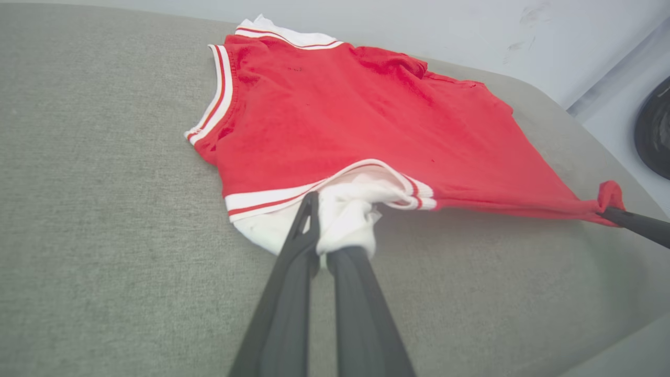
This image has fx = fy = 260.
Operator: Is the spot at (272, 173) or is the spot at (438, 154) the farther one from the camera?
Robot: spot at (438, 154)
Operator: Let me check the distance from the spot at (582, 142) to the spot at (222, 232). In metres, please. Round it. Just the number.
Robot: 0.59
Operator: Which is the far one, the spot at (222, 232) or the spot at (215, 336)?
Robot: spot at (222, 232)
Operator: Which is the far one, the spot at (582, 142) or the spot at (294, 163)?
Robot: spot at (582, 142)
